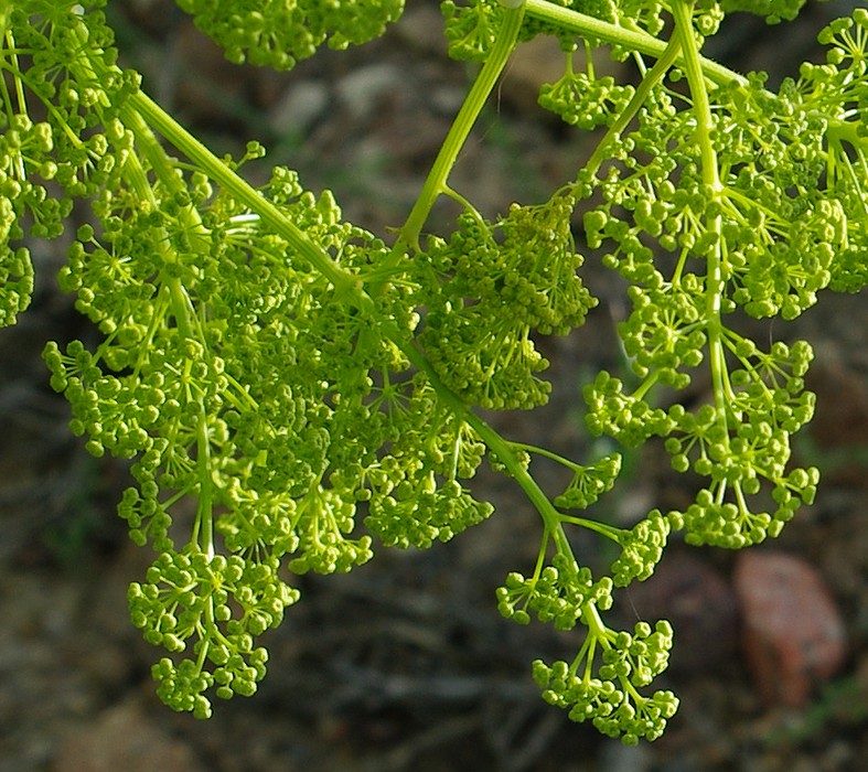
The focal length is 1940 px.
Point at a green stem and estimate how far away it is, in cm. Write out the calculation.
Location: (462, 125)
Opposite edges: (405, 242), (520, 6)
Span in the image = √((520 - 405)² + (242 - 6)²) = 263 px
Actual span ≈ 4.4 cm
Depth = focal length · actual span / span in the image = 1940 · 4.4 / 263 = 32.5 cm
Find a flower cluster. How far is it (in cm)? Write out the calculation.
Location: (503, 301)
Opposite edges: (468, 400), (556, 195)
Span in the image = √((556 - 468)² + (400 - 195)²) = 223 px
Actual span ≈ 3.8 cm
Depth = focal length · actual span / span in the image = 1940 · 3.8 / 223 = 33.1 cm
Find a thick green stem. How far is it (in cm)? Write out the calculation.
Location: (237, 189)
Opposite edges: (131, 96), (354, 286)
Span in the image = √((354 - 131)² + (286 - 96)²) = 293 px
Actual span ≈ 5.0 cm
Depth = focal length · actual span / span in the image = 1940 · 5.0 / 293 = 33.1 cm
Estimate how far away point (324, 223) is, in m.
0.35
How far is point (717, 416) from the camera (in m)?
0.32
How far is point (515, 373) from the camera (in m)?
0.34
